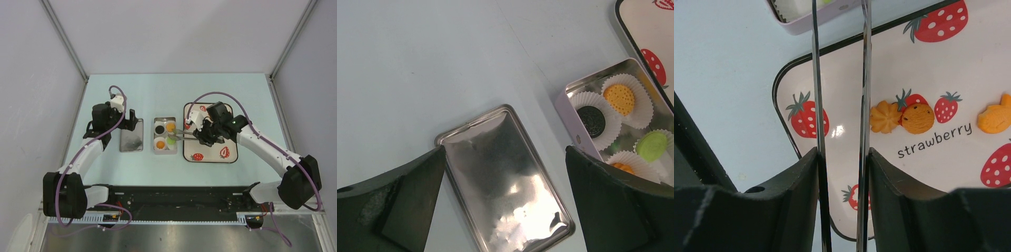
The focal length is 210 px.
Should the hand be moved left or right to match up with the strawberry tray at column 927, row 68?
right

Tell me the distance from the camera to the strawberry tray at column 927, row 68. [centimeters]
25.7cm

